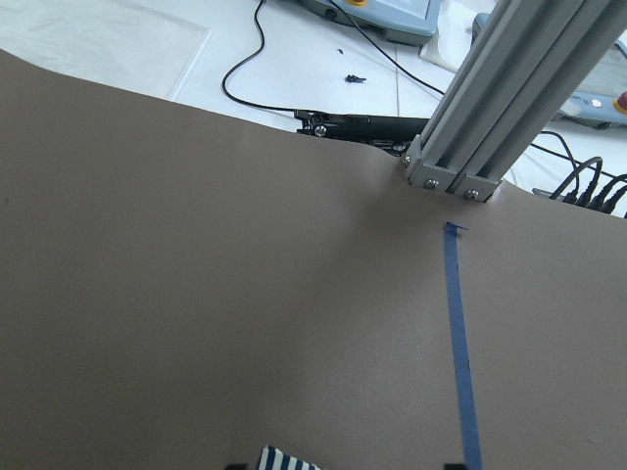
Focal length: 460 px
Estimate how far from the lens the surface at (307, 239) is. Around 29.6 centimeters
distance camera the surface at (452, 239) Around 32.6 centimeters
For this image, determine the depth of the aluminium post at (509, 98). Around 27.7 centimeters
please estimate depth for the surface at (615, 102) Around 66.3 centimeters
